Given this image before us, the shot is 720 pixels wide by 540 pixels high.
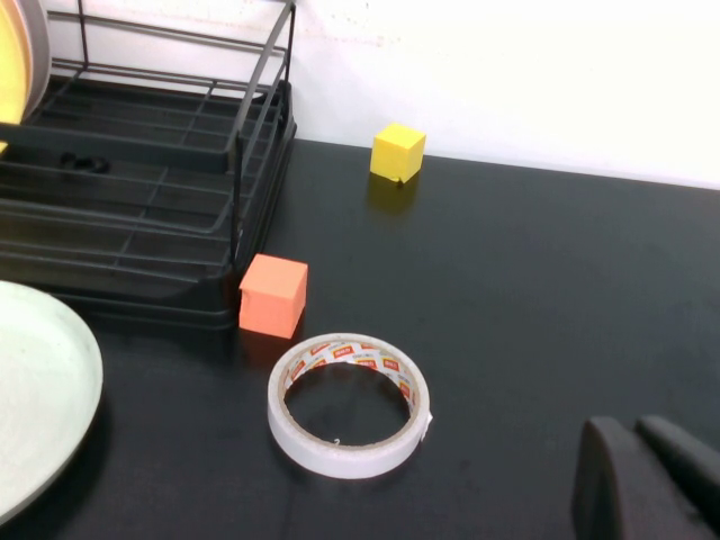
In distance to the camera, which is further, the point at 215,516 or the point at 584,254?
the point at 584,254

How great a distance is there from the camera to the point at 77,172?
1.821ft

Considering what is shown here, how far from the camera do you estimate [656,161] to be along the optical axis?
69.3 centimetres

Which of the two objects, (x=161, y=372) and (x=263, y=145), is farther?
(x=263, y=145)

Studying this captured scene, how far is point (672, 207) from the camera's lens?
65.5 cm

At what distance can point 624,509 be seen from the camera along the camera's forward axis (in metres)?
0.09

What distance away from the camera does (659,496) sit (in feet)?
0.29

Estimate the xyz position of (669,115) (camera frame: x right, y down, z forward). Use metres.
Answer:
(0.301, -0.164, 0.664)

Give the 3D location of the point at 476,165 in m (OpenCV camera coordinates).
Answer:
(0.118, -0.118, 0.677)

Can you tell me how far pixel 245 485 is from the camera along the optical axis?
0.38m

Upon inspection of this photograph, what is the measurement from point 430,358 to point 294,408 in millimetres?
104

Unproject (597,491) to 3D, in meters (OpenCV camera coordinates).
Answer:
(0.036, 0.031, 0.103)

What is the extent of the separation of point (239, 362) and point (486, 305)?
19.2cm

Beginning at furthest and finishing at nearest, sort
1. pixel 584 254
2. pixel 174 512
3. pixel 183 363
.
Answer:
pixel 584 254 > pixel 183 363 > pixel 174 512

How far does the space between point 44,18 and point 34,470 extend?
33.7 centimetres

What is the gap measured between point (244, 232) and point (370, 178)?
0.18m

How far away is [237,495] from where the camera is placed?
371 millimetres

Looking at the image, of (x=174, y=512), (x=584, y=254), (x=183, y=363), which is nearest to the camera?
(x=174, y=512)

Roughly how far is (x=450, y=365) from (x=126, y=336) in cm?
21.6

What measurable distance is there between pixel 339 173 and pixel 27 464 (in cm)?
37.2

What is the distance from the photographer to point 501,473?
400mm

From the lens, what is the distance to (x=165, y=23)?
662mm
